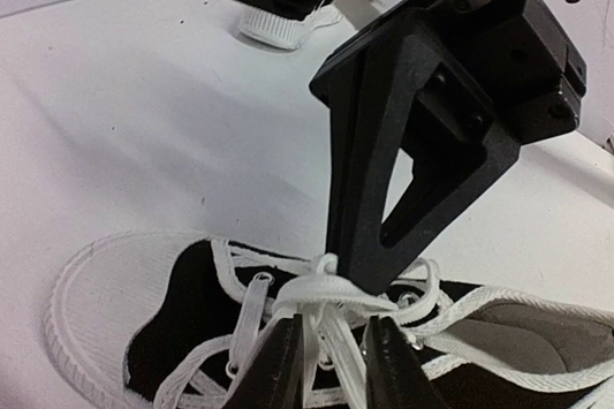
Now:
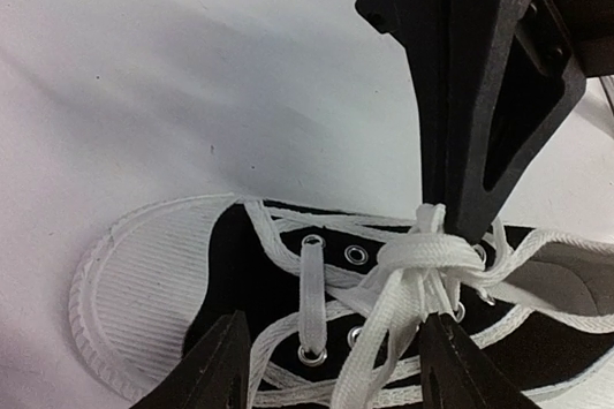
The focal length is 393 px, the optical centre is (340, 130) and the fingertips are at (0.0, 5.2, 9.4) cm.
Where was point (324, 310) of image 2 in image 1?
[256, 334]
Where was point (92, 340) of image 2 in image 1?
[57, 327]
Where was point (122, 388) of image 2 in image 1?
[73, 374]
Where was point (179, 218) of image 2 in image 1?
[151, 243]
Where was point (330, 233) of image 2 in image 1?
[280, 273]
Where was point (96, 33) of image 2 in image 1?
[115, 92]
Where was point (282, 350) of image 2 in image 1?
[212, 363]
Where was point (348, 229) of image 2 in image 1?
[298, 272]
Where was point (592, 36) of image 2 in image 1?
[519, 101]
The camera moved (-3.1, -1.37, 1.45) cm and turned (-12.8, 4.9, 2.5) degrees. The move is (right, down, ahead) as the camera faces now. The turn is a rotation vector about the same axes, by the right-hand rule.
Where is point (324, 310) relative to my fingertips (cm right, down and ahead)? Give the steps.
In image 1: (256, 334)
Lens distortion: large, but it mostly cancels out here
Corrected for the turn = (256, 334) rotated by (12.8, -4.9, -2.5) degrees = (235, 239)
Shift in x = 235 - 324 = -89 px
Pixels from centre = 235 - 340 = -105 px
Depth = (focal length · move right - pixels from centre · move ahead) / shift = (393 · (-3.1) - (-105) · 1.45) / (-89) = (-1218.3 - (-152.25)) / (-89) = -1066.05 / (-89) = 12.0 cm
Right of the camera ≈ -0.5 cm
Down from the camera ≈ 5.9 cm
From the fingertips = (right, down, depth) - fingertips = (-0.5, 5.9, 12.0) - (0.0, 5.2, 9.4) = (-0.5, 0.7, 2.6) cm
If I closed now, would that point be between the fingertips? no
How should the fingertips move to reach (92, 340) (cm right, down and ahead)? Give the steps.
In image 1: (57, 327)
Lens distortion: too large to triangulate
Depth ≈ 9.1 cm
Right of the camera ≈ -7.5 cm
Down from the camera ≈ 6.4 cm
From the fingertips = (right, down, depth) - fingertips = (-7.5, 6.4, 9.1) - (0.0, 5.2, 9.4) = (-7.5, 1.2, -0.3) cm
If I closed now, would that point be between the fingertips? no
